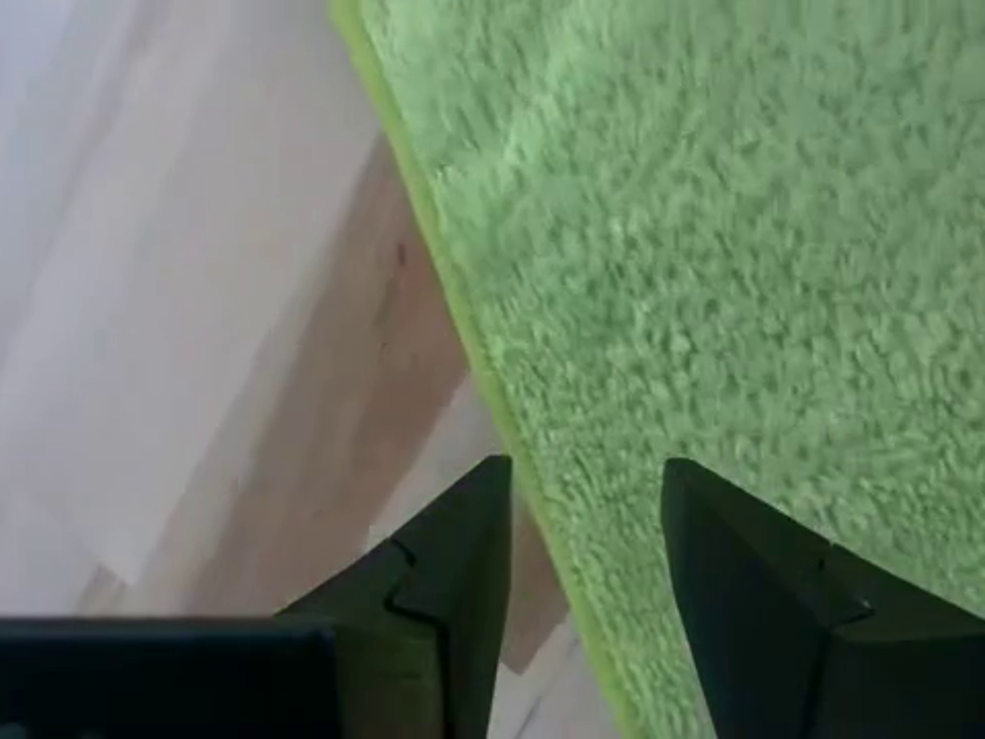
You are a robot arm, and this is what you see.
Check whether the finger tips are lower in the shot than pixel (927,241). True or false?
true
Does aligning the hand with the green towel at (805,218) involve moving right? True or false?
true
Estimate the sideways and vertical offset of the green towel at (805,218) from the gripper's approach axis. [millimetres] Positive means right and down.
[38, -41]
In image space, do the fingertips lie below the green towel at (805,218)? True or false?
true
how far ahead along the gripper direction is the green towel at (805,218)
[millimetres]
27
